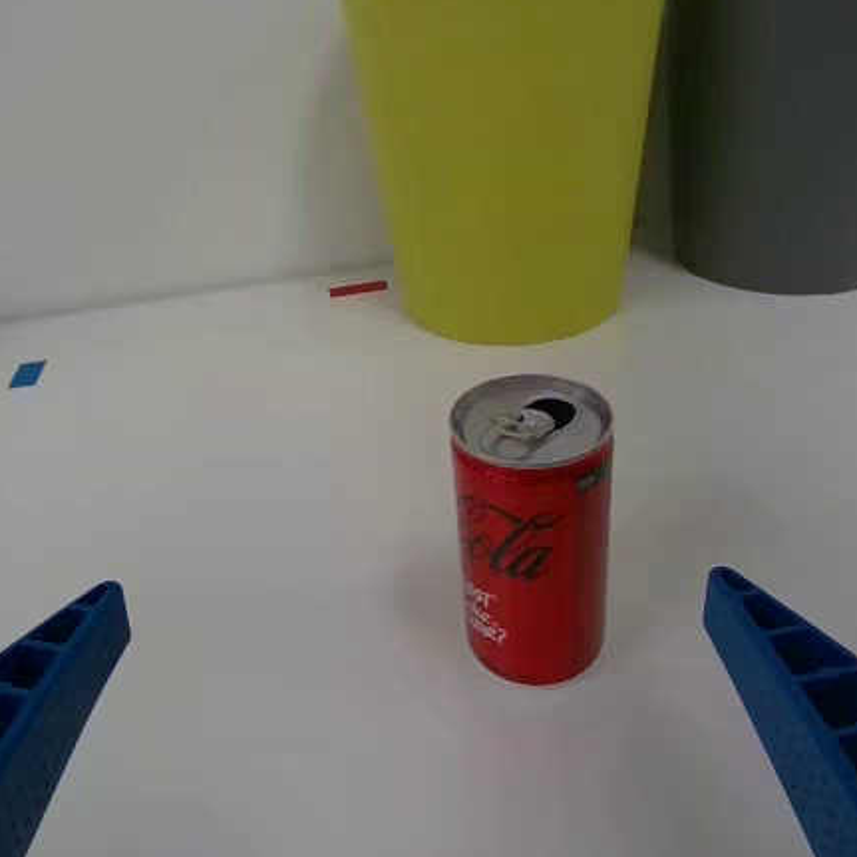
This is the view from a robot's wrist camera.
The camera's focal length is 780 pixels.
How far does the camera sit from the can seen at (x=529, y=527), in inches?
9.5 in
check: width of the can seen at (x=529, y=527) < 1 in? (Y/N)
N
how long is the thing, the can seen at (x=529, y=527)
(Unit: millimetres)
111 mm
